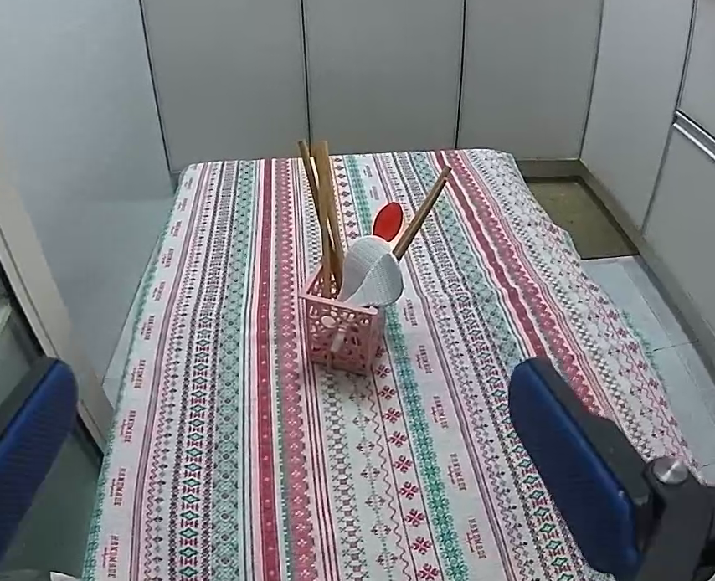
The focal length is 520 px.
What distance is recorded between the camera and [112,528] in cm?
35.0

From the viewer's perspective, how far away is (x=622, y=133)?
1.195 meters

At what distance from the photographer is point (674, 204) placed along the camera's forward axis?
3.346ft

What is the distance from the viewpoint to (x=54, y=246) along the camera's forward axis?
0.628m

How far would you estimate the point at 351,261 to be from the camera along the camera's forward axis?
481mm

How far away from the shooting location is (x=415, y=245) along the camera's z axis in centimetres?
65.5

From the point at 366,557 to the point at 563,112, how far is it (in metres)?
1.325

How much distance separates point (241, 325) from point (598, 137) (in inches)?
48.42

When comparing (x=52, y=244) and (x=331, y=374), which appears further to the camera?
(x=52, y=244)

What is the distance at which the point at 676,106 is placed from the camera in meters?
0.949

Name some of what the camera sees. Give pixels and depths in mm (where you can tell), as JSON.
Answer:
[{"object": "pink basket", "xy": [344, 330], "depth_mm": 464}, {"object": "red spoon", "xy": [388, 221]}, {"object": "white ladle", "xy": [374, 270], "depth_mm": 456}]

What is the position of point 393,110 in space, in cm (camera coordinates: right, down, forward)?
(10.0, -46.0, 126.6)

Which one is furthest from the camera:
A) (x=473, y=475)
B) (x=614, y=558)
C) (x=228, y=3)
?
(x=228, y=3)

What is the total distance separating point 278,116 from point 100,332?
2.347ft

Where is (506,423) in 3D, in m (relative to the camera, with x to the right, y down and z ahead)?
(0.140, 0.125, 0.456)

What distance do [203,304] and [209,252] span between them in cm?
9.6

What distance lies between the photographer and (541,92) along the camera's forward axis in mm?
1280

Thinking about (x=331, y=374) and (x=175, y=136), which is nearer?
(x=331, y=374)
